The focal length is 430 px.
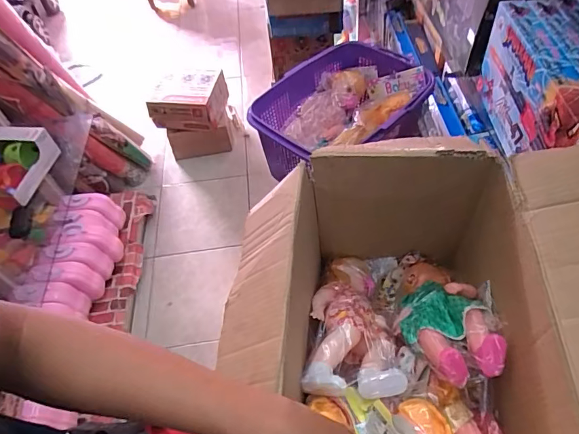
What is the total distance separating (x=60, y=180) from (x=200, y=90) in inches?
26.02

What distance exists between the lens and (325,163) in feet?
2.118

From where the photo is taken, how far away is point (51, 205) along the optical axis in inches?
70.27

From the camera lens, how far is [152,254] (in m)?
1.784

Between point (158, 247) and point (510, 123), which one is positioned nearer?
point (510, 123)

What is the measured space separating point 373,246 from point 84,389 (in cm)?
53.9

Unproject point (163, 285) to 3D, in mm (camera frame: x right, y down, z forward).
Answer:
(-478, 260, 1702)

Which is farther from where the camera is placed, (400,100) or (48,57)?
(48,57)

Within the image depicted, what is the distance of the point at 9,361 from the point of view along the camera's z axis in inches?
15.18

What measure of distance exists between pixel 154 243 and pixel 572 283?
1598 mm

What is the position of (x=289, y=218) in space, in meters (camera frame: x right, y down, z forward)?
(0.001, 0.002, 0.577)

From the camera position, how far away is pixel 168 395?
0.390 m

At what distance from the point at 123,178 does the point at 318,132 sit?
3.863 feet

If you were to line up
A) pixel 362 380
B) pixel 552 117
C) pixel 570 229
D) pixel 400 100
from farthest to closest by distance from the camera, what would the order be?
pixel 400 100 → pixel 552 117 → pixel 362 380 → pixel 570 229

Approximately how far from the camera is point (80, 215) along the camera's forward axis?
1.587 m

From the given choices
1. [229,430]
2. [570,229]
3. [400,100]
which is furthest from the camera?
[400,100]

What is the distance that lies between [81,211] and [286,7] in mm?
1031

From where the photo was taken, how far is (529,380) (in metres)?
0.501

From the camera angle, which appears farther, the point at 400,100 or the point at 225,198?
the point at 225,198

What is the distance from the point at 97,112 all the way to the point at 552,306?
1768 mm

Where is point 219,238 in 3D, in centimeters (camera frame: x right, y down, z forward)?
(-28.4, 8.8, 181.4)

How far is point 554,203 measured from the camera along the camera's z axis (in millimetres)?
522

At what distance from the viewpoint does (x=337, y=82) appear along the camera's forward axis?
1062 mm
